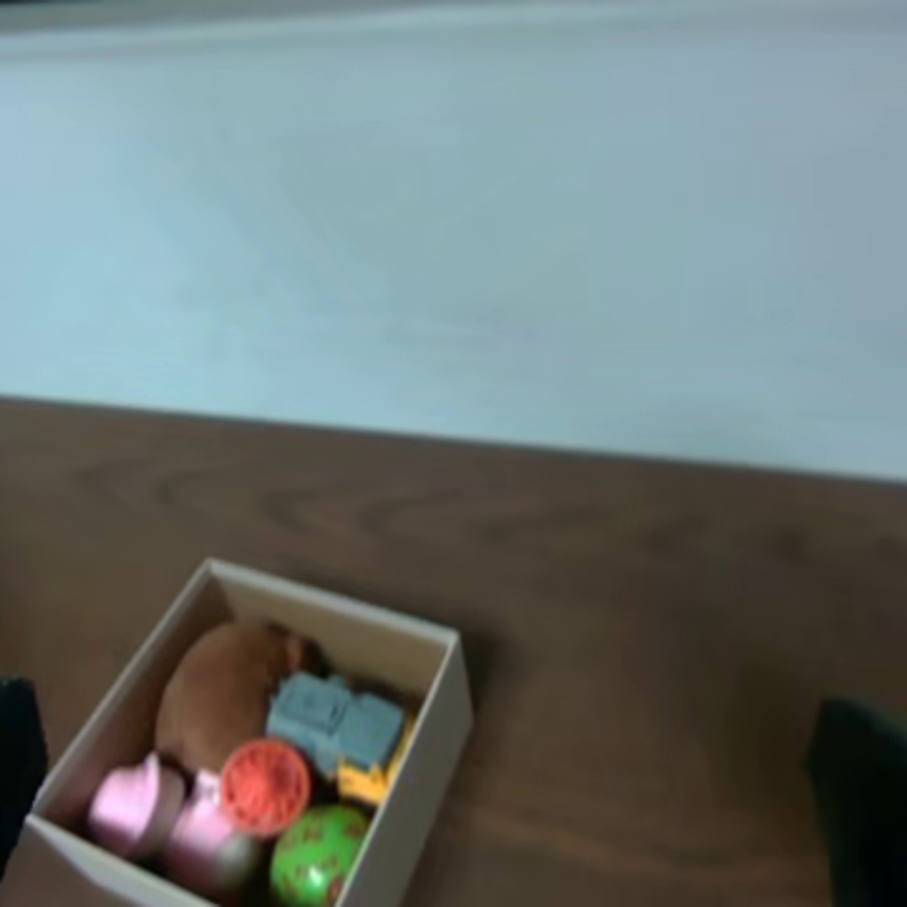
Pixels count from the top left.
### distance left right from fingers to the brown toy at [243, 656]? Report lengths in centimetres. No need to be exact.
11 cm to the left

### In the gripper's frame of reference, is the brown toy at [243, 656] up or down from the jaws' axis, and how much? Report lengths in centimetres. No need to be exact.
26 cm down

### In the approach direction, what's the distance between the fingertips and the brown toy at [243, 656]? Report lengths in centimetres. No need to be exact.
34 cm

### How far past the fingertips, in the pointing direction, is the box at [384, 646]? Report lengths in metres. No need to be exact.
0.36 m

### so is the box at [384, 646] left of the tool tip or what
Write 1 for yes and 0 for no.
1

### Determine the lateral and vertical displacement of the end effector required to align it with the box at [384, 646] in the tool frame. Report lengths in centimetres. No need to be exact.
2 cm to the left / 27 cm down

